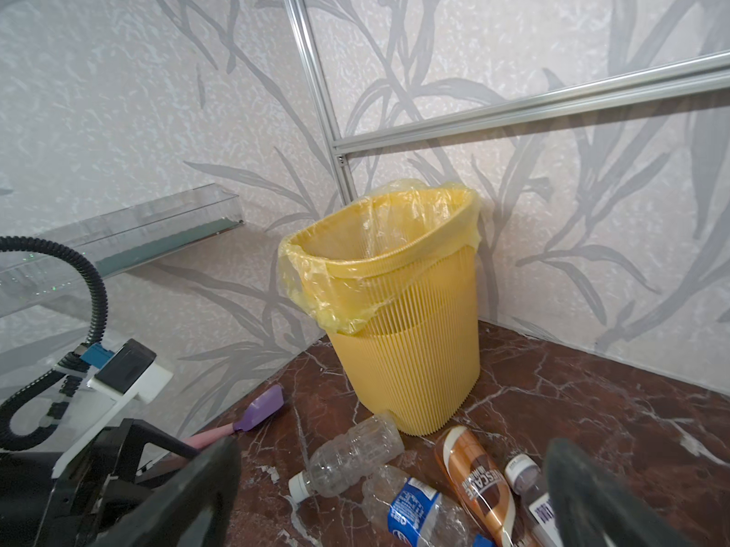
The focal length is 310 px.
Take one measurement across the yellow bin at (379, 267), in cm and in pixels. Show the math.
Physical size ≈ 37.3 cm
Edge pixels: (359, 199), (463, 400)
Apparent size = √((463 - 359)² + (400 - 199)²) = 226 px
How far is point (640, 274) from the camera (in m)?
0.46
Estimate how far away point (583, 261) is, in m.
0.51
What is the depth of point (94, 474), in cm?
24.1
